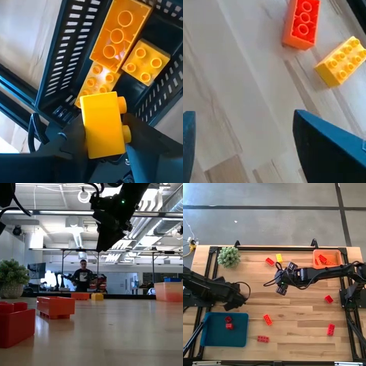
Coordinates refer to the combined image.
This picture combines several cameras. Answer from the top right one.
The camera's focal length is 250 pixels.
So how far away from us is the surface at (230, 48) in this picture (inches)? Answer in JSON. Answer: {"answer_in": 10.8}
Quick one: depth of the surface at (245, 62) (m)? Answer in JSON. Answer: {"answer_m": 0.280}
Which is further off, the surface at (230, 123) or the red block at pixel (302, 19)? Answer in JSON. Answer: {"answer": "red block at pixel (302, 19)"}
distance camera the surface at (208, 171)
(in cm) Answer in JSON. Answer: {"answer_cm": 23.6}
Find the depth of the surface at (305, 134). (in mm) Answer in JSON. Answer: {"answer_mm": 97}
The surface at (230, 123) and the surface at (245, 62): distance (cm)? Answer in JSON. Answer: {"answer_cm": 7.1}
